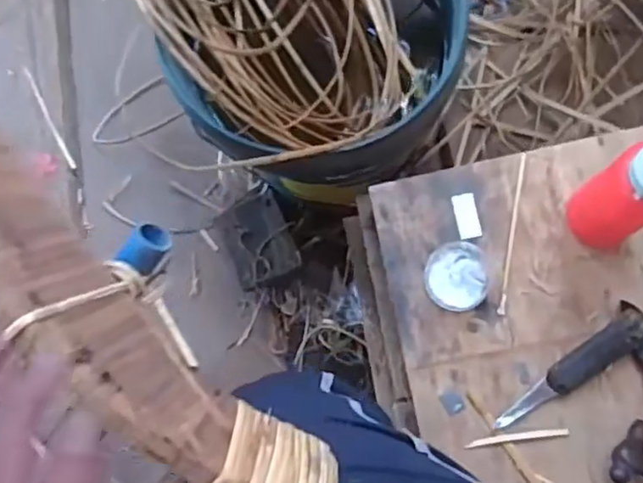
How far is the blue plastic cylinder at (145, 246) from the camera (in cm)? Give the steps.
Endpoints: (160, 226), (132, 269)
True size ≈ 3.3 cm
Size in pixels = sqrt((160 - 132)^2 + (269 - 226)^2) = 51 px
Focal length ≈ 640 px
Depth = focal length * true size / size in pixels = 640 * 3.3 / 51 = 41.4 cm
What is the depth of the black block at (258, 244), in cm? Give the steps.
Endpoints: (244, 198), (280, 283)
True size ≈ 12.4 cm
Size in pixels = sqrt((280 - 244)^2 + (283 - 198)^2) = 92 px
Depth = focal length * true size / size in pixels = 640 * 12.4 / 92 = 86.3 cm
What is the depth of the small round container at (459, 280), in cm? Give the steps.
Endpoints: (456, 241), (456, 312)
True size ≈ 6.1 cm
Size in pixels = 312 - 241 = 71 px
Depth = focal length * true size / size in pixels = 640 * 6.1 / 71 = 55.0 cm
